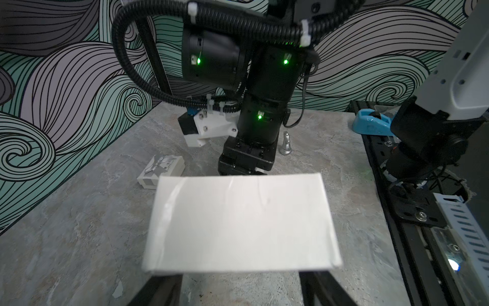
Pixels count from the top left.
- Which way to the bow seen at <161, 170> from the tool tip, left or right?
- Left.
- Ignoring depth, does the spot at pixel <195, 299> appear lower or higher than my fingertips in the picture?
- Lower.
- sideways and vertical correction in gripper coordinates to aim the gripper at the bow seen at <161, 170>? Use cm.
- Left 17.4 centimeters / down 10.8 centimeters.
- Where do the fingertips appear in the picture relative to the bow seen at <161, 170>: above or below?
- Below.
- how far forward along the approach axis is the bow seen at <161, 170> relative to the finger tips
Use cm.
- 25.7 centimeters.
